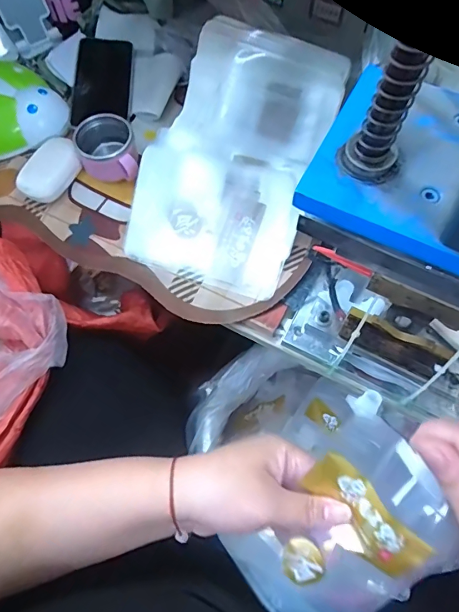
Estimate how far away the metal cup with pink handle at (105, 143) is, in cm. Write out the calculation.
Opposite edges: (105, 113), (105, 182)
Actual size: about 8.3 cm
Apparent size = 182 - 113 = 69 px
Focal length: about 420 px
Distance from the camera = focal length * actual size / apparent size = 420 * 8.3 / 69 = 50.5 cm
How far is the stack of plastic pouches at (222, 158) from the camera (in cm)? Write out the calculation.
Opposite edges: (280, 34), (196, 280)
Actual size: about 30.3 cm
Apparent size = sqrt((280 - 196)^2 + (280 - 34)^2) = 260 px
Distance from the camera = focal length * actual size / apparent size = 420 * 30.3 / 260 = 48.9 cm
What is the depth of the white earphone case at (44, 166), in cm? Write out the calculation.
Opposite edges: (71, 140), (26, 197)
Actual size: about 8.9 cm
Apparent size = sqrt((71 - 26)^2 + (197 - 140)^2) = 73 px
Distance from the camera = focal length * actual size / apparent size = 420 * 8.9 / 73 = 51.2 cm
